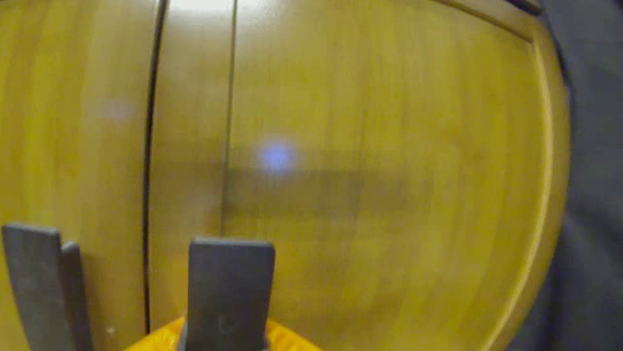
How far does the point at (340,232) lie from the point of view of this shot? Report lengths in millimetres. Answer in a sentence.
The point at (340,232) sits 136 mm from the camera.
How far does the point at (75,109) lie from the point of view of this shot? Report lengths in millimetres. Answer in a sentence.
The point at (75,109) sits 97 mm from the camera.
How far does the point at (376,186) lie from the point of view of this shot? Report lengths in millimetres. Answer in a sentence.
The point at (376,186) sits 138 mm from the camera.
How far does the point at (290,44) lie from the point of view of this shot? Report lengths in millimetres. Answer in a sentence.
The point at (290,44) sits 120 mm from the camera.
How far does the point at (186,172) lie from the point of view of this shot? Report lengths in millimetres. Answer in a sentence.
The point at (186,172) sits 111 mm from the camera.
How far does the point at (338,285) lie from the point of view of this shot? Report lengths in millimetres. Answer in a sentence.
The point at (338,285) sits 139 mm from the camera.
